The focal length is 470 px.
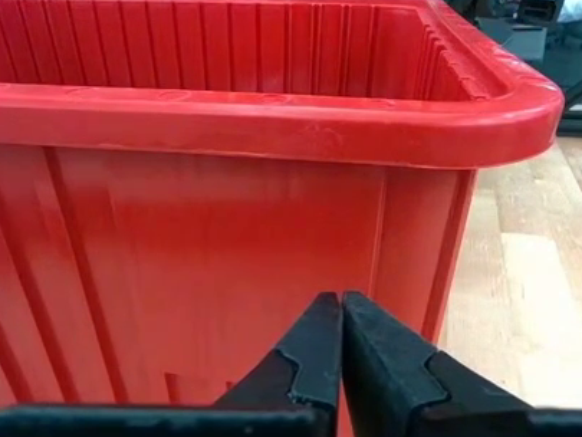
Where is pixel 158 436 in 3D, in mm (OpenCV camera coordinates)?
(-10, 16, 34)

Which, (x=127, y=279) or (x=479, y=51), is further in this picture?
(x=479, y=51)

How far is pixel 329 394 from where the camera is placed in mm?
61

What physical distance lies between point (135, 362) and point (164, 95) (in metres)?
0.135

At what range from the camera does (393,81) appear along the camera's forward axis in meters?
0.499

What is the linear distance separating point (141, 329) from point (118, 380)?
45mm

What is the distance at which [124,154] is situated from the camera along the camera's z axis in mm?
155

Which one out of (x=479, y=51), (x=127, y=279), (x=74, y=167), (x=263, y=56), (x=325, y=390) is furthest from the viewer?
(x=263, y=56)

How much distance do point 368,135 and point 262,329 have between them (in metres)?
0.097

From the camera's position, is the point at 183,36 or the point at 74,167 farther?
the point at 183,36

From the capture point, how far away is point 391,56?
0.502 m

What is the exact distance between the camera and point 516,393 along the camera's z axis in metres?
0.291

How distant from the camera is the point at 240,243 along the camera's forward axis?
16.8 centimetres

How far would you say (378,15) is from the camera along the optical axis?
500 millimetres

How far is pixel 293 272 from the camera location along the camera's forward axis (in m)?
0.172

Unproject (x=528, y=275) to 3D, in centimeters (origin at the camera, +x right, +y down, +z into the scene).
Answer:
(20.5, 4.9, 40.0)

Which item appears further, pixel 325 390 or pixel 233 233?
pixel 233 233

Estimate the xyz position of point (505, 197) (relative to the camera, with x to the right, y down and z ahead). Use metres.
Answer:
(0.242, -0.023, 0.528)

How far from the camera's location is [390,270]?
0.168 m

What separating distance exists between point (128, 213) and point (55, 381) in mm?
127

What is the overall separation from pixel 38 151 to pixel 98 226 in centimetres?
3.3

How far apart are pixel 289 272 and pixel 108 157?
7.5cm

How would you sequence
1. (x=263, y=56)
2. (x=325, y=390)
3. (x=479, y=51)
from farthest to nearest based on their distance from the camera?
(x=263, y=56), (x=479, y=51), (x=325, y=390)
